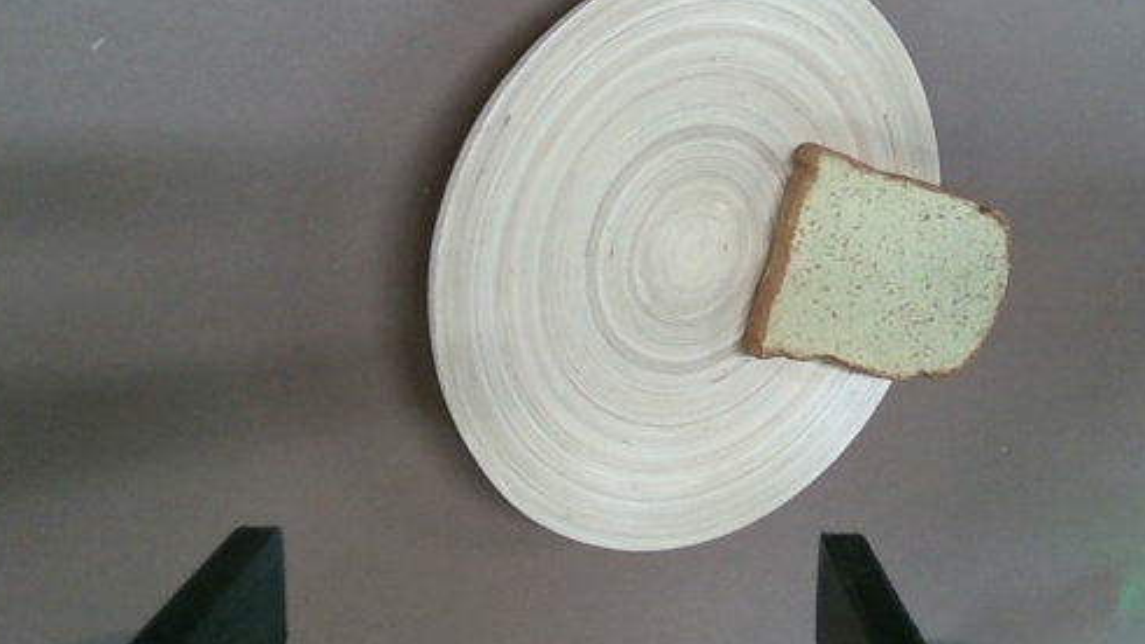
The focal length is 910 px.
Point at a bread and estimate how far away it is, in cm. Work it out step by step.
Position in the image: (887, 274)
Edges: (858, 370), (912, 179)
Apparent span = sqrt((912 - 858)^2 + (370 - 179)^2) = 198 px
Actual span ≈ 10.8 cm
Depth = focal length * actual span / apparent span = 910 * 10.8 / 198 = 49.6 cm
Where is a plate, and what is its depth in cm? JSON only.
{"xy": [612, 199], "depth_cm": 42.3}
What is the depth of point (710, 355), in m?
0.48
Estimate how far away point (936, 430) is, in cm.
61.3
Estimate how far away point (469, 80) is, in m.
0.39
